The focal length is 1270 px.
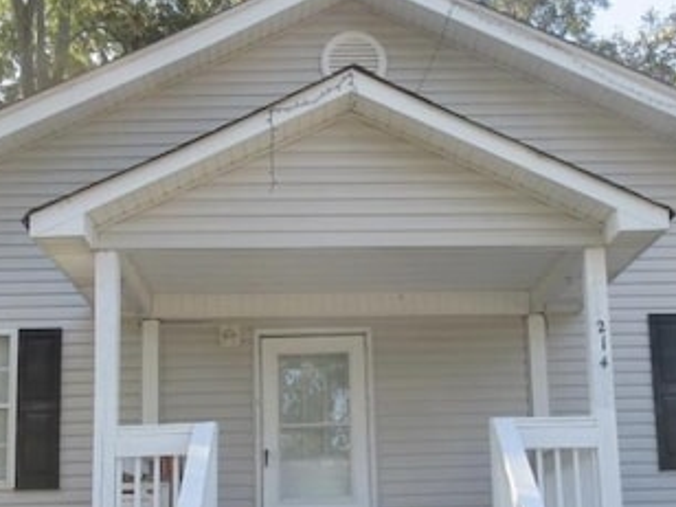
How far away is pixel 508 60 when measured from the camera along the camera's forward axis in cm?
1030

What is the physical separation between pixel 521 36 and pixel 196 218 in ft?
11.5

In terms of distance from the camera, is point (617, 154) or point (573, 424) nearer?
point (573, 424)

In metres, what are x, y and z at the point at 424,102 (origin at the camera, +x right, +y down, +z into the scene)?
(0.54, -0.94, 7.84)

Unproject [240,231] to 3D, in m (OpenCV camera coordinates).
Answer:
(-0.59, -0.13, 7.83)

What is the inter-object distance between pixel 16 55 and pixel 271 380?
14.2 meters

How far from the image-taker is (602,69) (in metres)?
9.91

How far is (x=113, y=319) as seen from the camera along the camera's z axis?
7.83 meters

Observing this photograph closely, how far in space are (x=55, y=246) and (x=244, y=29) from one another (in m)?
2.98

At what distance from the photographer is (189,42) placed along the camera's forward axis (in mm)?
9947

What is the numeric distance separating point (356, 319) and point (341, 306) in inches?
12.1

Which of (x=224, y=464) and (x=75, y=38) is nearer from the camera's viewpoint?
(x=224, y=464)

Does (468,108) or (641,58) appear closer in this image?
(468,108)

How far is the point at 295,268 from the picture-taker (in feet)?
28.6

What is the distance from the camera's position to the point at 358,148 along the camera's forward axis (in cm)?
800

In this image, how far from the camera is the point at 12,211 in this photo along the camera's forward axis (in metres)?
10.1

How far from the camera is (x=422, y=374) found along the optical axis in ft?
32.6

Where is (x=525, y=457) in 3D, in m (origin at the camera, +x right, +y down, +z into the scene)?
(1.11, 1.21, 7.48)

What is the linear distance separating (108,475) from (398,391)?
9.46 ft

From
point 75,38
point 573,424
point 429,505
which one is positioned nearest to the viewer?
point 573,424

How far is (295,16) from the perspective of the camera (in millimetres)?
10302

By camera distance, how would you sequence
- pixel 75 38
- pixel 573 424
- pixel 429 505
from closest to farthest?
pixel 573 424 < pixel 429 505 < pixel 75 38

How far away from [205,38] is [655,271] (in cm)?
397
